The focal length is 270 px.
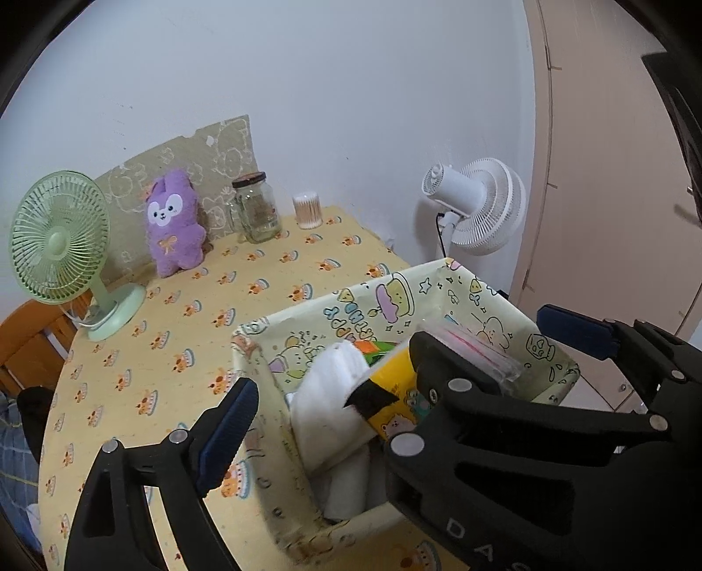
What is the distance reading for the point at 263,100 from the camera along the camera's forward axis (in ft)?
1.480

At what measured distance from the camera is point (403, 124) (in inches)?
24.05

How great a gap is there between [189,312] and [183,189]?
279 mm

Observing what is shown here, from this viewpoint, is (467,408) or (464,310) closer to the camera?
(467,408)

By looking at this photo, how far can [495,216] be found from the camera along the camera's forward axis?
0.577 meters

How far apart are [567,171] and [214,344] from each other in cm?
119.8

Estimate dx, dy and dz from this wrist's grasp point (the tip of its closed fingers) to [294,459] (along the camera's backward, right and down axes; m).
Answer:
(-0.025, -0.039, 0.065)

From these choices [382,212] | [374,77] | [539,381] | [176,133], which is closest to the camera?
[539,381]

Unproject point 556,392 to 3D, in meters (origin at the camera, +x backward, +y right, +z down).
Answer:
(-0.117, 0.115, 0.048)

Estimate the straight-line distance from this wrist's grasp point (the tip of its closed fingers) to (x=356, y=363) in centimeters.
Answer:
5.0

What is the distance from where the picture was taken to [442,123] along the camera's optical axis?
2.113 feet

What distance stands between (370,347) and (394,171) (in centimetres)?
63.0

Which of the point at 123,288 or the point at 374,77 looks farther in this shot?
the point at 374,77

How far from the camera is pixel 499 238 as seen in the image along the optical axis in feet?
1.942

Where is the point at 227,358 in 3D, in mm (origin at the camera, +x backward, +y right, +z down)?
(-295, -151, 61)

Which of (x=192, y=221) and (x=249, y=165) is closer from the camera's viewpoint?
(x=192, y=221)

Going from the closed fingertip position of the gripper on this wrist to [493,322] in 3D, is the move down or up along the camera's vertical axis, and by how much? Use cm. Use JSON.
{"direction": "up", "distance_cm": 2.3}

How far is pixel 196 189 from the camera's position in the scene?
0.504 meters

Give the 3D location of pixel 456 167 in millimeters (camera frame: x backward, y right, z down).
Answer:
(-755, 335, -456)

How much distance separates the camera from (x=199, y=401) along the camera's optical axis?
0.248 m

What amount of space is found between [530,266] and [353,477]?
1.258m

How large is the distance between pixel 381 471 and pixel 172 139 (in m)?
0.689

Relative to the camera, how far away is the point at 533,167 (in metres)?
0.828

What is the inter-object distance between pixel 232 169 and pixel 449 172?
0.513 meters

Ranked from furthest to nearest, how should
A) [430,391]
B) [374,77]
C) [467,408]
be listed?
1. [374,77]
2. [430,391]
3. [467,408]

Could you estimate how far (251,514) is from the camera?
159mm

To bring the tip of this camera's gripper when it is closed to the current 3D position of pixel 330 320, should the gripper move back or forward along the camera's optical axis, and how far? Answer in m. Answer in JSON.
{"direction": "forward", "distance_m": 0.075}
